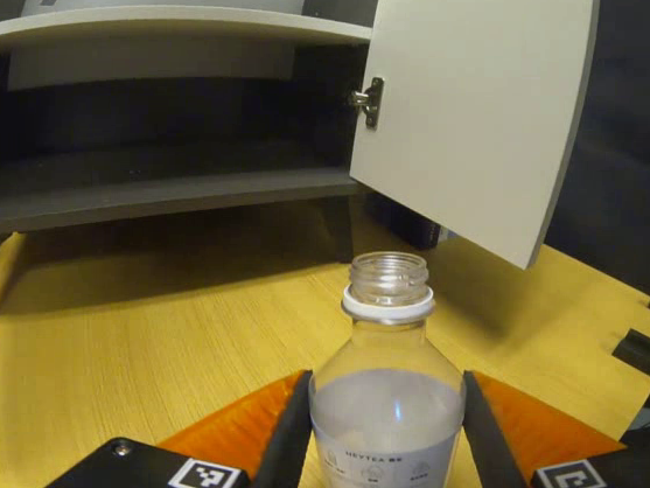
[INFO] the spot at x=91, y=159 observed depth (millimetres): 395
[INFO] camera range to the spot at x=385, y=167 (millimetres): 342
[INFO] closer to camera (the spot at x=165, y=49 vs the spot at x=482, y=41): spot at x=482, y=41
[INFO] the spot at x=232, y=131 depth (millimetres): 538
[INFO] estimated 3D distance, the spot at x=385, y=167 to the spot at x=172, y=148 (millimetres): 289
